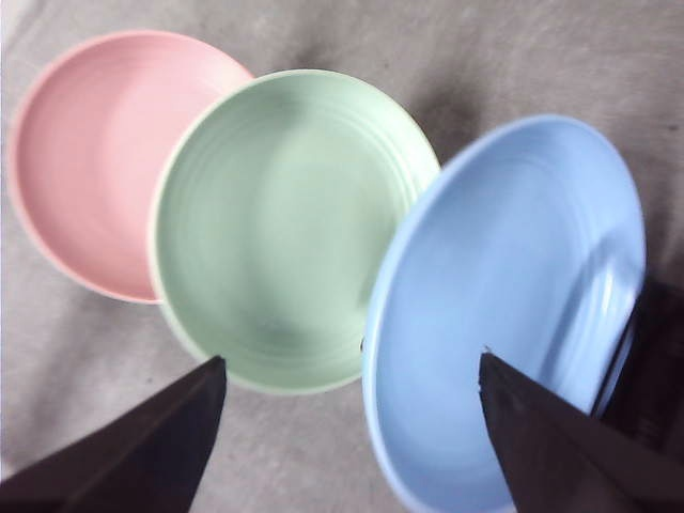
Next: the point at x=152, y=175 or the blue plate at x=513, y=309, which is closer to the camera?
blue plate at x=513, y=309

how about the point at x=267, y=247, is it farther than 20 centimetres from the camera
yep

